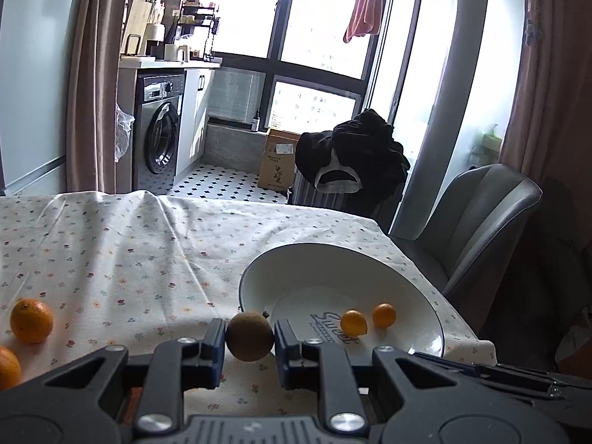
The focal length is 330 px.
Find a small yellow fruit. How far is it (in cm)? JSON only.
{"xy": [354, 323], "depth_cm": 29.7}
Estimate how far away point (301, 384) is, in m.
0.100
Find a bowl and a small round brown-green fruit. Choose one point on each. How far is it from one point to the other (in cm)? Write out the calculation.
Bowl: pixel (302, 284), depth ≈ 35.5 cm
Small round brown-green fruit: pixel (249, 333), depth ≈ 13.8 cm
Offset in the image plane ≈ 5.7 cm
Depth offset = 35.5 - 13.8 = 21.7 cm
Straight-line distance = √(offset in the image plane² + depth offset²) = √(5.7² + 21.7²) = 22.4 cm
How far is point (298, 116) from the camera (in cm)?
265.3
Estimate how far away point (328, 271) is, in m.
0.368
